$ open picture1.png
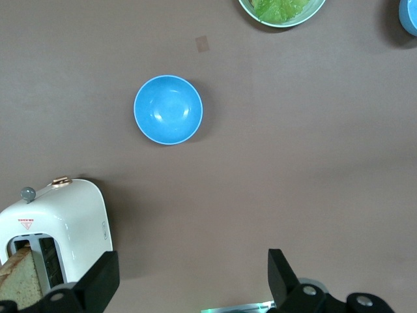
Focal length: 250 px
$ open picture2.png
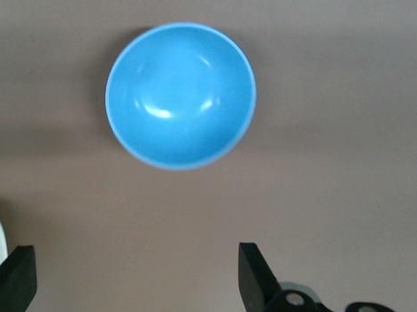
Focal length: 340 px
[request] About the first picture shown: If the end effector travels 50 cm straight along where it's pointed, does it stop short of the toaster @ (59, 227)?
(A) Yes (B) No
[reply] B
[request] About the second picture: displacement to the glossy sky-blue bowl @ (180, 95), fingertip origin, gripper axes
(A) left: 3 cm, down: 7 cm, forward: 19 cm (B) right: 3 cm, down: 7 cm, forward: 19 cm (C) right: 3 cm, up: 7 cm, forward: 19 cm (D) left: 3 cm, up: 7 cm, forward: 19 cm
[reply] C
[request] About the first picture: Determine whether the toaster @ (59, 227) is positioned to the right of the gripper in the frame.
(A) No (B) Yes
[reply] A
